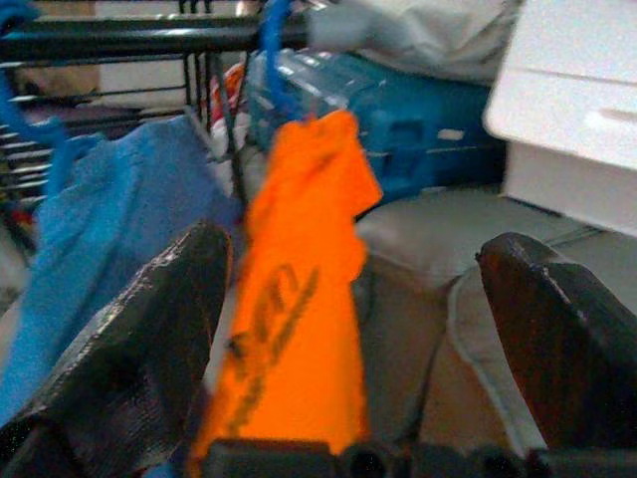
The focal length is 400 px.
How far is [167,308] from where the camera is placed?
68 millimetres

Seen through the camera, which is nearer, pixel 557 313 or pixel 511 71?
pixel 557 313

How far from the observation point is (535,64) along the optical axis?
1.607 feet

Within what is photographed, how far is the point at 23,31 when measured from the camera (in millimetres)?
191

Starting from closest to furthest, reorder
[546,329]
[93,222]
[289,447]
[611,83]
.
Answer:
[289,447], [546,329], [93,222], [611,83]

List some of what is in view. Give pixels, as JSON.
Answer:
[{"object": "orange shirt", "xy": [298, 300]}]

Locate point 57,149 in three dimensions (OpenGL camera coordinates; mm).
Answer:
(-142, 48, -223)

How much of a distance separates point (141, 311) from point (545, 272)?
2.86 inches

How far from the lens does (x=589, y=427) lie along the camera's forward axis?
6.5cm

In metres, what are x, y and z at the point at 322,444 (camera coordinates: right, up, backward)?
(0.001, -0.028, -0.054)

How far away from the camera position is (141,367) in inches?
2.43

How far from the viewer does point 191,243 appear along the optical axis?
3.38 inches

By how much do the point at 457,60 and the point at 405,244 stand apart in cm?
36.1

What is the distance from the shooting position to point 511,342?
88mm

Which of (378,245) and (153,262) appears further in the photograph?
(378,245)

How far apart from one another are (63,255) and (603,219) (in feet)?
2.093

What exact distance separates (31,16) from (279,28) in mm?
121

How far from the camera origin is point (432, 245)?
1.710 ft
